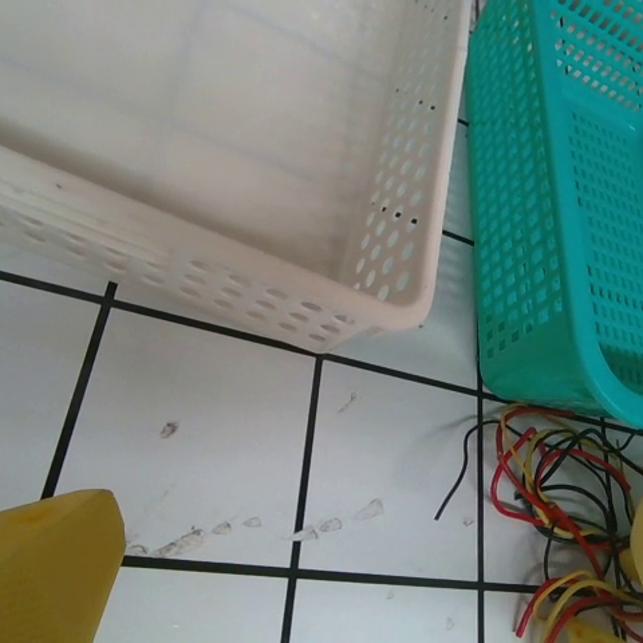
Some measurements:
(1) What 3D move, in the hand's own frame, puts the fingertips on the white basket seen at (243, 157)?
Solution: left 7.0 cm; up 2.7 cm; forward 22.1 cm
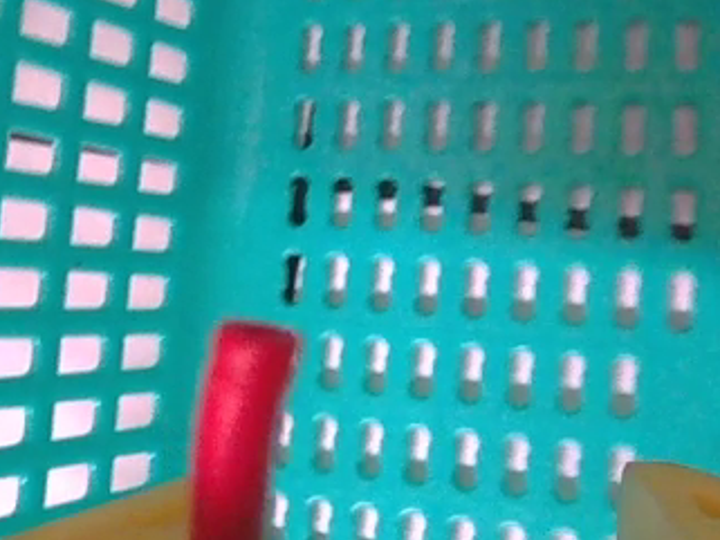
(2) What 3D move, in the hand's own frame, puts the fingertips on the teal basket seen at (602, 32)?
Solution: right 3.1 cm; up 2.6 cm; forward 8.8 cm
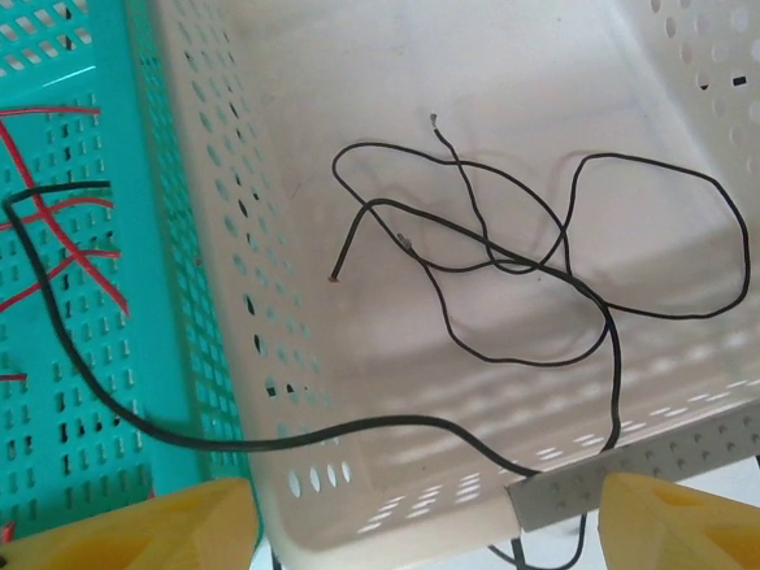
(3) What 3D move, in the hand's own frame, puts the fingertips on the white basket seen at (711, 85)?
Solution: right 12.1 cm; up 6.3 cm; forward 16.6 cm
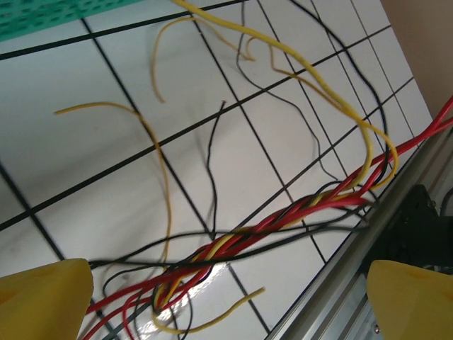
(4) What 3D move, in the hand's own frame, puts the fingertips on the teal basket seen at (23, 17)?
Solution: left 12.3 cm; up 8.1 cm; forward 12.0 cm
